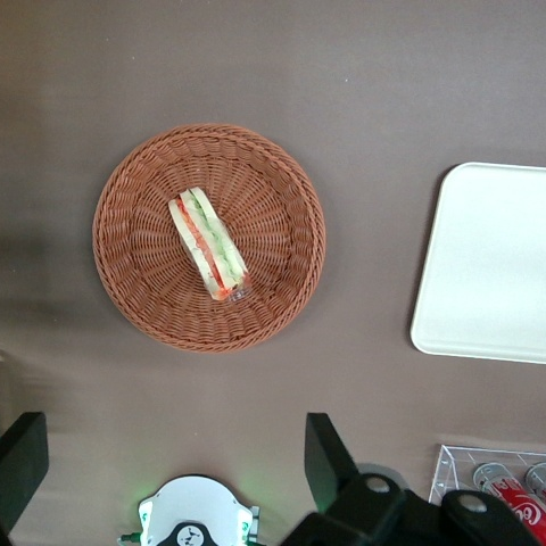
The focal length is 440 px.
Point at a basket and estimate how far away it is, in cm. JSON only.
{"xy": [130, 262], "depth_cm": 60.8}
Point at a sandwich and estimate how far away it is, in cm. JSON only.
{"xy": [206, 242], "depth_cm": 51.8}
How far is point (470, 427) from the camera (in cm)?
66.4
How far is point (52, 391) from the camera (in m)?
0.694
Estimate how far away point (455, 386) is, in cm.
64.7
